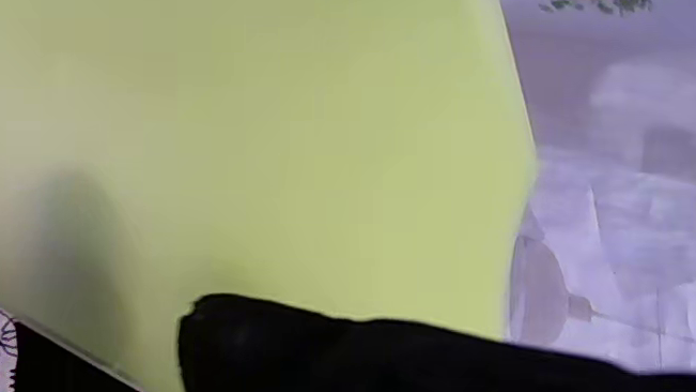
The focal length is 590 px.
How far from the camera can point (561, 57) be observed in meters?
0.92

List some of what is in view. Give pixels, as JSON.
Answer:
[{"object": "folder", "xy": [44, 62]}]

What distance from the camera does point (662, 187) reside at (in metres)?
0.82

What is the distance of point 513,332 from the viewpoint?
667 mm

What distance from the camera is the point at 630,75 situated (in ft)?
3.05

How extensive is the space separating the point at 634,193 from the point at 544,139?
0.12 meters

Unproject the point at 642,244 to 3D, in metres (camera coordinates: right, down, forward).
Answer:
(0.340, 0.063, 0.770)

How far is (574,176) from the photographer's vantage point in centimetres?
79.4

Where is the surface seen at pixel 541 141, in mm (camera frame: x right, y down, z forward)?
(235, -63, 812)

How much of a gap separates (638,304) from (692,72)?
1.337 feet

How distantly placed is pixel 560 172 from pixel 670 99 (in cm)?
24.0

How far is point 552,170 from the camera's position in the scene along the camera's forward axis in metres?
0.79

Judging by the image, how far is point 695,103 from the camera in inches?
36.58

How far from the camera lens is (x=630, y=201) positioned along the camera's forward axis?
797 mm
